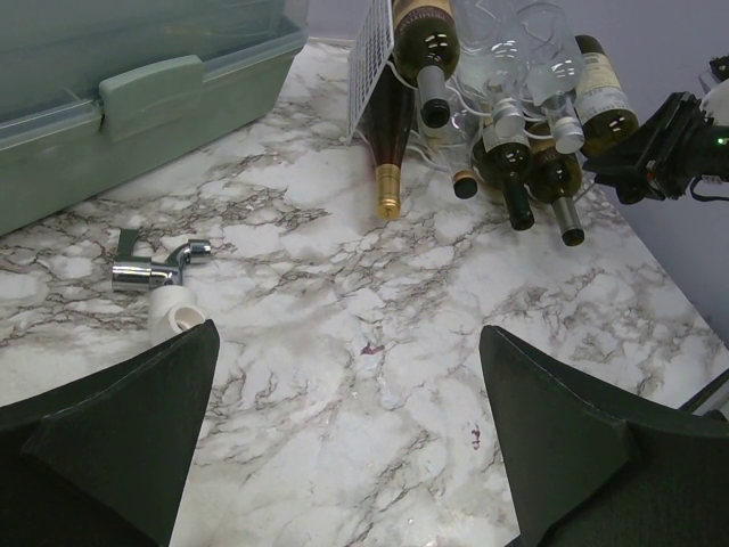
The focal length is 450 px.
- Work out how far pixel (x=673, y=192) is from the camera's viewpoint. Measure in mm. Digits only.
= 513
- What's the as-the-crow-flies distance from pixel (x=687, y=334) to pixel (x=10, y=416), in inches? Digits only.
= 31.9
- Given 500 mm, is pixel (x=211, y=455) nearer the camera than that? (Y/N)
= Y.
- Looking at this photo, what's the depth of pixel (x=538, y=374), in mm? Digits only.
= 101
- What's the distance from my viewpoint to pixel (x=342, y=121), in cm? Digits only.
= 61.9
